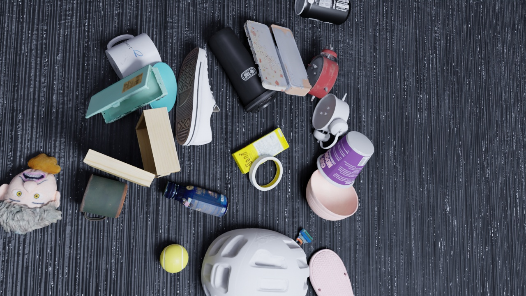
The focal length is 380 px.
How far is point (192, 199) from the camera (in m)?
0.896
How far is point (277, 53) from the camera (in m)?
0.963
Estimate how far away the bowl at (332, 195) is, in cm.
102.7
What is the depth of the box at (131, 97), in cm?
81.8
